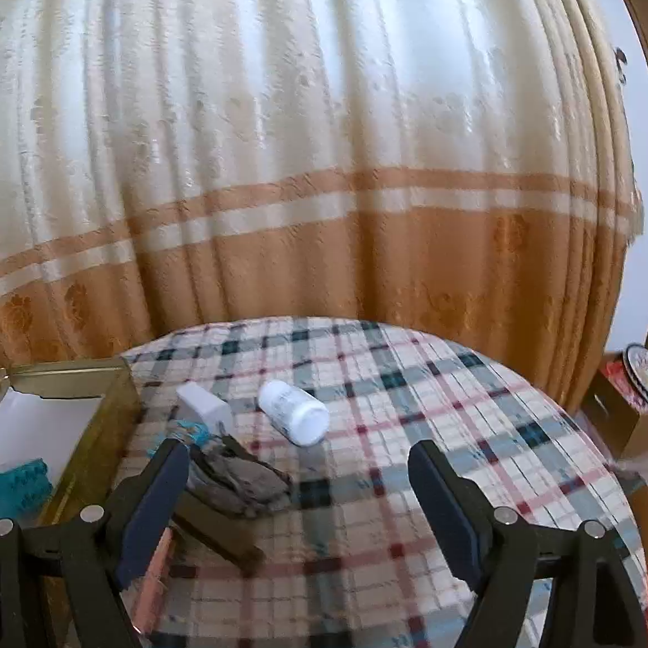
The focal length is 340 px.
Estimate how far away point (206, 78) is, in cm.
33.8
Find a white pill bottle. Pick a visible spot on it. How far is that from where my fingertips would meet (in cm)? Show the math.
Where the fingertips would meet: pixel (299, 446), depth ~ 12.9 cm
White pill bottle: pixel (300, 416), depth ~ 23.3 cm
Ahead = object depth - fingertip depth = 23.3 - 12.9 = 10.4 cm
Right of the fingertips ~ 0.1 cm
Down from the fingertips ~ 0.8 cm
Straight-line distance = sqrt(ahead**2 + right**2 + down**2) = sqrt(10.4**2 + 0.1**2 + 0.8**2) = 10.4 cm
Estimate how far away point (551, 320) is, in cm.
49.8
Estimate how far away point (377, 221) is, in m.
0.451
